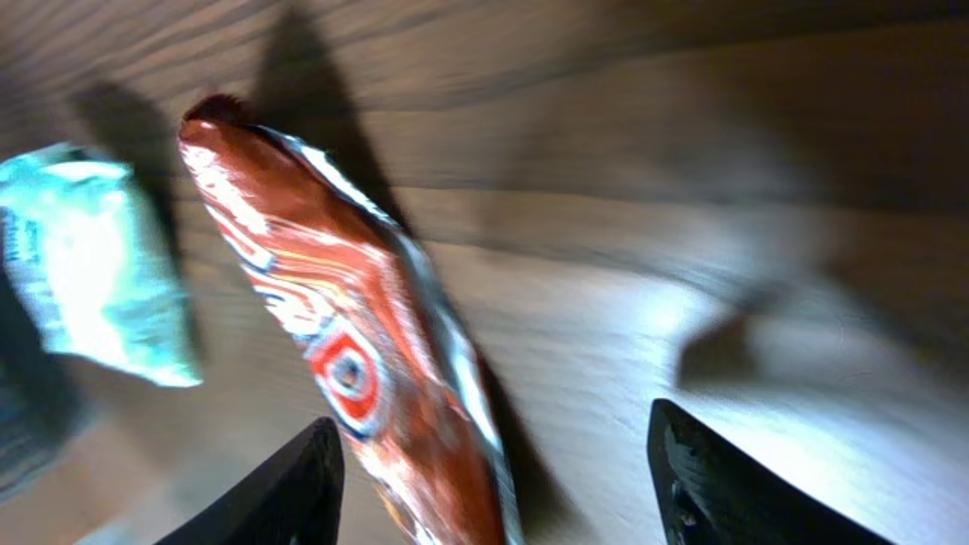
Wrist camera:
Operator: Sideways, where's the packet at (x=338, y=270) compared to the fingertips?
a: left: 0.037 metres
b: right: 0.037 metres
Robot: a
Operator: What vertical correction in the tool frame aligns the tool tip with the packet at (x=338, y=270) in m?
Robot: up: 0.018 metres
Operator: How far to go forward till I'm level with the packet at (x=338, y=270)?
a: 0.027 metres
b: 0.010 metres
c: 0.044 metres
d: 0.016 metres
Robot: c
